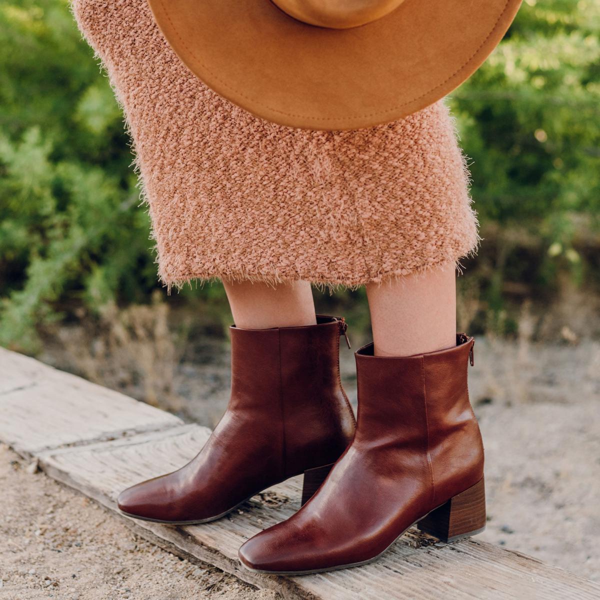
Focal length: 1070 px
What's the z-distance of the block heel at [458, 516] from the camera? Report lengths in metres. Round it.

1.06 metres

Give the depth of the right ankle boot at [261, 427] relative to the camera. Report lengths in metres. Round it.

1.11 metres

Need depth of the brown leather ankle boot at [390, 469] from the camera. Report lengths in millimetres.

1020 millimetres

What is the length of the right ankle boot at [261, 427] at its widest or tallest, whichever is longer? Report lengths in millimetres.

279 millimetres

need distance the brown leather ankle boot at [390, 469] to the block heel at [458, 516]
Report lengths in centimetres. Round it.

10 centimetres

